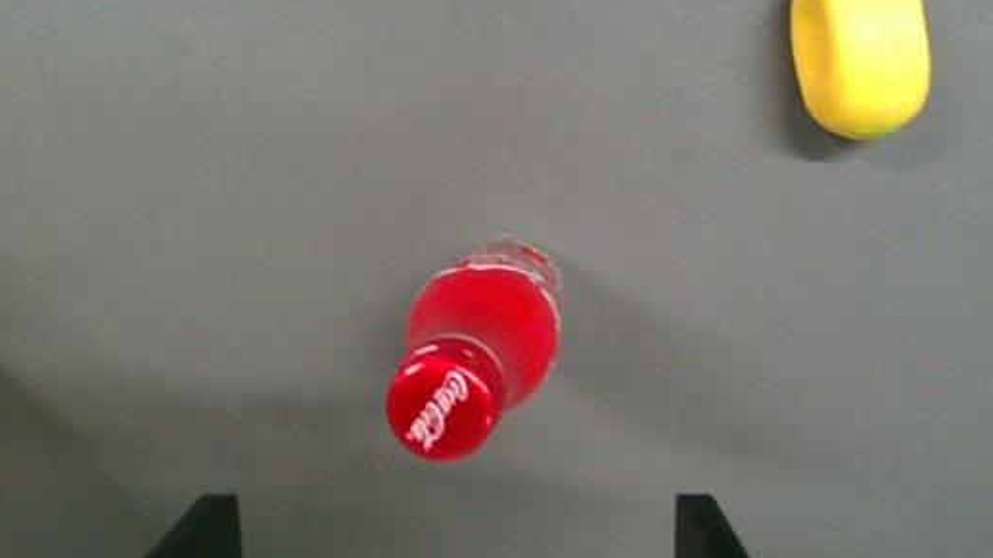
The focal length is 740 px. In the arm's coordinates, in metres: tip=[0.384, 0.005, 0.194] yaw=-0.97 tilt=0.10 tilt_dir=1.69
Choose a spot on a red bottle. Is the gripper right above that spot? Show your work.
Red bottle: at (484, 317)
Where the gripper would land: (517, 329)
Error right in the image ≈ 0.001 m
Error up in the image ≈ 0.031 m
Image right, in the arm's axes = (cos(yaw), sin(yaw)) = (cos(-0.97), sin(-0.97)) = (0.565, -0.825)
Image up, in the arm's axes = (-sin(yaw), cos(yaw)) = (0.825, 0.565)
Move = error right × image right + error up × image up = 0.001 × (0.565, -0.825) + 0.031 × (0.825, 0.565) = (0.026, 0.017) m
New position = tip + move = (0.384, 0.005) + (0.026, 0.017) = (0.410, 0.022) m
Distance to move = √(0.026² + 0.017²) = 0.031 m
Lined up (within 0.02 m)? 0.031 ≥ 0.02, so no
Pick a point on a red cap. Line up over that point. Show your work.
Red cap: at (441, 394)
Where the gripper would land: (517, 329)
Error right in the image ≈ -0.004 m
Error up in the image ≈ 0.020 m, ignoring height (the point only appears below the landing spot because of the viewpoint)
Image right, in the arm's axes = (cos(yaw), sin(yaw)) = (cos(-0.97), sin(-0.97)) = (0.565, -0.825)
Image up, in the arm's axes = (-sin(yaw), cos(yaw)) = (0.825, 0.565)
Move = error right × image right + error up × image up = -0.004 × (0.565, -0.825) + 0.020 × (0.825, 0.565) = (0.014, 0.015) m
New position = tip + move = (0.384, 0.005) + (0.014, 0.015) = (0.398, 0.020) m
Distance to move = √(0.014² + 0.015²) = 0.021 m
Lined up to begin with (within 0.02 m)? 0.021 ≥ 0.02, so no
